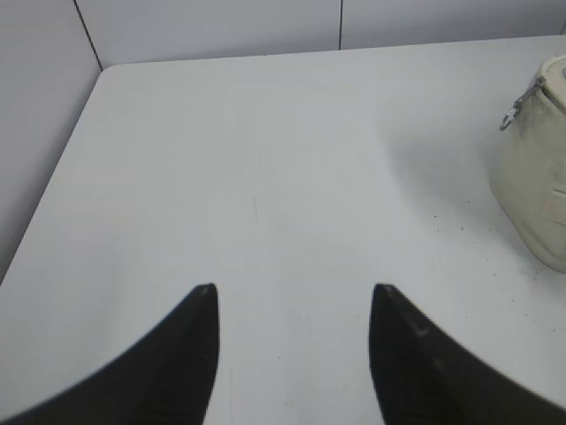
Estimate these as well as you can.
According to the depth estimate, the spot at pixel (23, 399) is 14.0 inches from the camera.
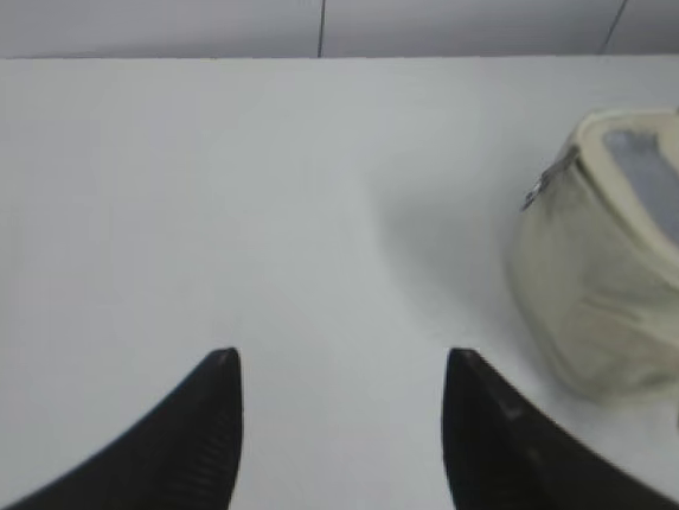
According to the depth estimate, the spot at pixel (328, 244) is 19.7 inches from the camera.
